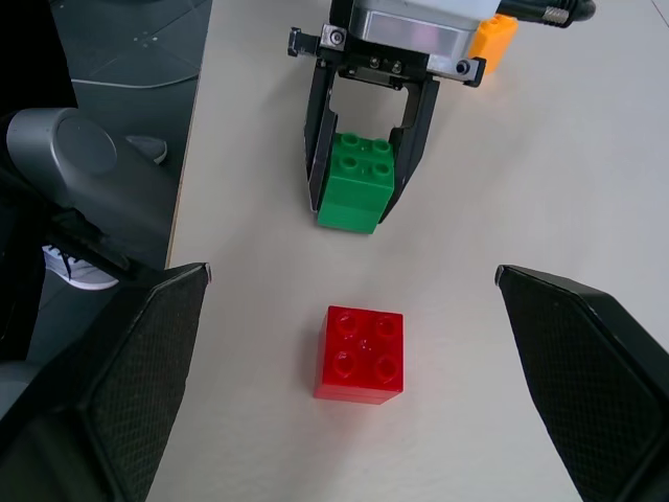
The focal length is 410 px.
Query: What's the camera's distance to the surface at (253, 177)?
Result: Estimated at 0.230 m.
Query: I want to know how far the surface at (280, 204) is from the camera.
Result: Roughly 0.224 m from the viewpoint.
Query: In terms of depth, which comes first from the camera: the small orange-yellow studded plastic brick at (491, 39) or the surface at (320, 356)?
Result: It looks like the surface at (320, 356) is nearer.
Query: Who is nearer to the camera, the surface at (610, 477) or the surface at (397, 263)?
Result: The surface at (610, 477) is in front.
Query: How far away from the viewer does the surface at (188, 252) sit?
Result: The surface at (188, 252) sits about 0.203 m away.
